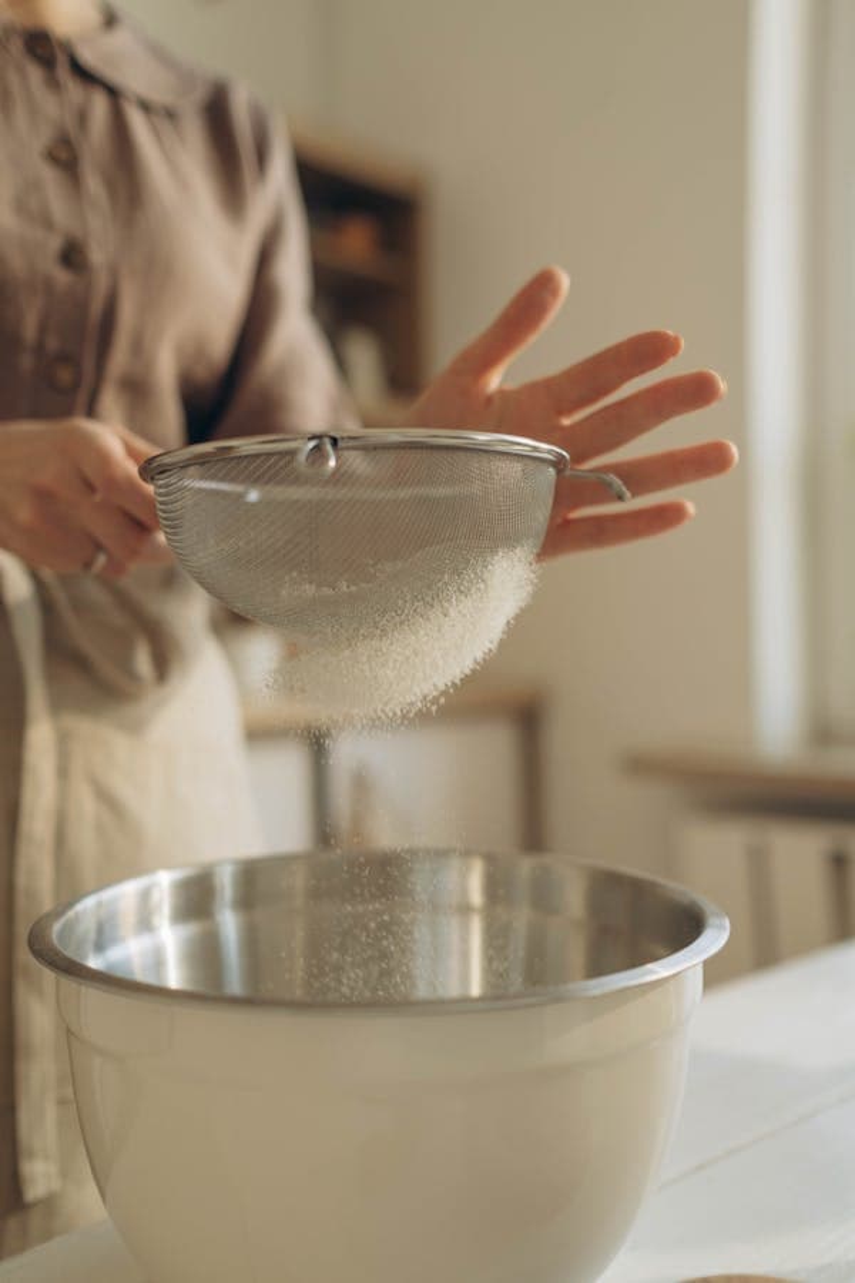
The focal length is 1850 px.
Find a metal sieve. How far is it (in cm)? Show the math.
Location: (364, 538)
Edges: (163, 525), (624, 495)
Apparent size = √((624 - 163)² + (525 - 495)²) = 462 px
Real size ≈ 21.3 cm
Depth = focal length × real size / apparent size = 1850 × 21.3 / 462 = 85.3 cm
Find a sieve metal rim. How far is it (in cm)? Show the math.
Location: (354, 441)
Edges: (144, 462), (567, 454)
Apparent size = √((567 - 144)² + (462 - 454)²) = 423 px
Real size ≈ 17.6 cm
Depth = focal length × real size / apparent size = 1850 × 17.6 / 423 = 77.0 cm
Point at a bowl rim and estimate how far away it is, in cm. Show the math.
Location: (489, 1002)
Edges: (33, 951), (723, 945)
Apparent size = √((723 - 33)² + (951 - 945)²) = 690 px
Real size ≈ 24.3 cm
Depth = focal length × real size / apparent size = 1850 × 24.3 / 690 = 65.2 cm
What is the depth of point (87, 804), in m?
1.040
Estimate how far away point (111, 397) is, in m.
1.093
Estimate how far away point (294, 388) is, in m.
1.166
